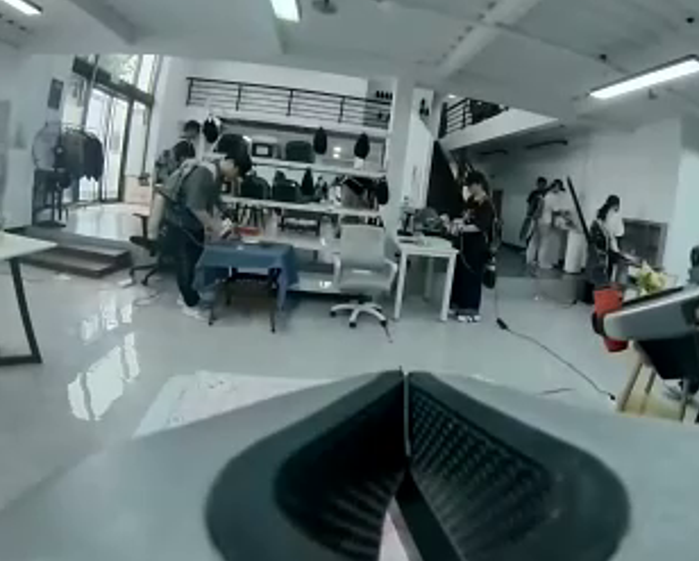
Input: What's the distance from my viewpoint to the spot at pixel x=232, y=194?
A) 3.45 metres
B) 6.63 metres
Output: A
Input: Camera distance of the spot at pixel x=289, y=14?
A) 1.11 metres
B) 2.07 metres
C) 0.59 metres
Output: B
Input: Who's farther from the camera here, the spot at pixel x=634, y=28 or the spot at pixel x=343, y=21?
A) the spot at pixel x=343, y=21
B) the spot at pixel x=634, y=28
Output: A
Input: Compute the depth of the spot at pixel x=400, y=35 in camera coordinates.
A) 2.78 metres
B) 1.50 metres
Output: A
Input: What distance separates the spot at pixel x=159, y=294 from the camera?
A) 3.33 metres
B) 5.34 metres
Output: A
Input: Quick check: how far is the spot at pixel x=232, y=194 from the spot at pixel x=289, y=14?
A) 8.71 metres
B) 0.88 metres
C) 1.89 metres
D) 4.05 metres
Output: C
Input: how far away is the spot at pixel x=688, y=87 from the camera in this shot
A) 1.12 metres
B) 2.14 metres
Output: B
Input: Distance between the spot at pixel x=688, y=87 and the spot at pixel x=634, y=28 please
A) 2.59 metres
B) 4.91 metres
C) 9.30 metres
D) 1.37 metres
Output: D
